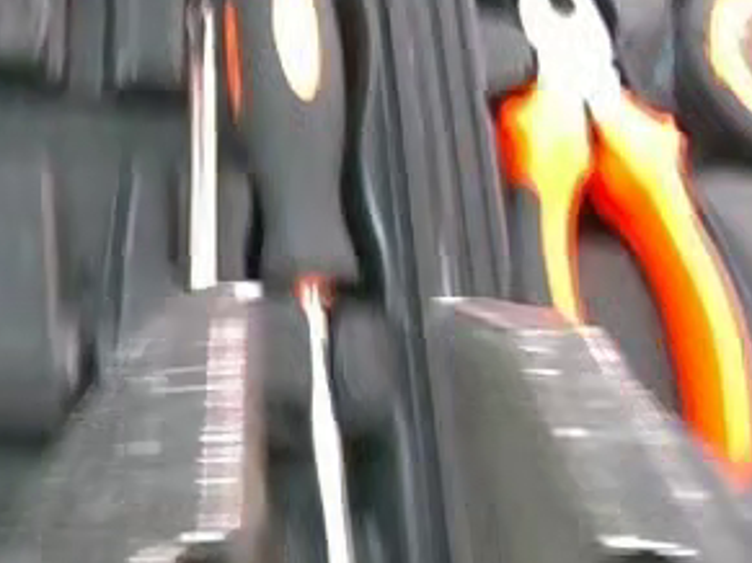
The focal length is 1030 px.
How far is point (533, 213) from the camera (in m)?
0.198
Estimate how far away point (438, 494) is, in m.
0.171
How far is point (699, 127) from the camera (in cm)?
22.6
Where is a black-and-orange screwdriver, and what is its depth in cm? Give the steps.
Location: (280, 27)
Opposite edges: (261, 266), (356, 254)
Size in pixels = sqrt((356 - 261)^2 + (266 - 254)^2) = 96 px
True size ≈ 1.9 cm
Distance from the camera = focal length * true size / size in pixels = 1030 * 1.9 / 96 = 20.4 cm
